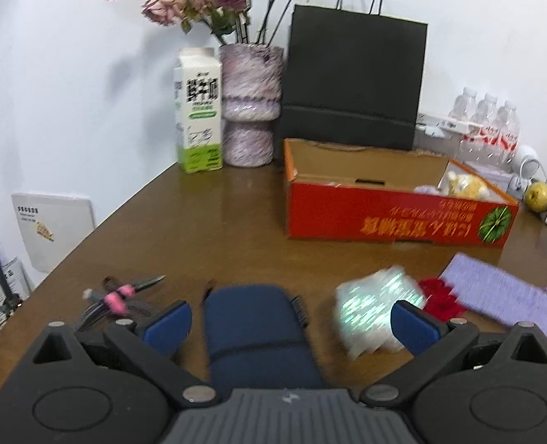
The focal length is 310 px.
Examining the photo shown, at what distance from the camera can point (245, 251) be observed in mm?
341

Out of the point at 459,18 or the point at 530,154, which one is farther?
the point at 530,154

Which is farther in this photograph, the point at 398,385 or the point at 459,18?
the point at 459,18

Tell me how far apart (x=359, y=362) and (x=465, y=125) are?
1.623ft

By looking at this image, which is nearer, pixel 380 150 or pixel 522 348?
pixel 522 348

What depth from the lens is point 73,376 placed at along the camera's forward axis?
56 millimetres

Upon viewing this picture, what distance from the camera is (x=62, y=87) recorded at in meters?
0.684

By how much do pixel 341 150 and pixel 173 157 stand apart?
42.3cm

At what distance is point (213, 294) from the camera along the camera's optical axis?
23.7 centimetres

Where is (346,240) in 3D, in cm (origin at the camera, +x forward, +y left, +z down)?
(36.7, -8.7, 2.3)

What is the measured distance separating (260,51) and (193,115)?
166mm

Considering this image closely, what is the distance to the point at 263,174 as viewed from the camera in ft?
1.889

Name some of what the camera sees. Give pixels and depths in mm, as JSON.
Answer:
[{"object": "red flower", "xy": [440, 301], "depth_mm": 224}, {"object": "shiny iridescent bag", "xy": [379, 307], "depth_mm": 190}, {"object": "purple knitted pouch", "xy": [502, 293], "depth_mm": 270}, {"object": "black paper bag", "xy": [354, 77], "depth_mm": 514}, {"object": "milk carton", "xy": [199, 111], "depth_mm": 527}, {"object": "navy blue case", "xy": [258, 334], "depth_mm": 198}]

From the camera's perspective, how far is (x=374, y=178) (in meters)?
0.563

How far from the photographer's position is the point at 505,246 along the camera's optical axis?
0.373m

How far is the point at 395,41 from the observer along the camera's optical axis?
46.9 cm

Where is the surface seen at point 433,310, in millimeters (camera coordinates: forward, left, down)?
(221, -128, 72)

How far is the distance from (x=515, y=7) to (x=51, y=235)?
1.559 meters
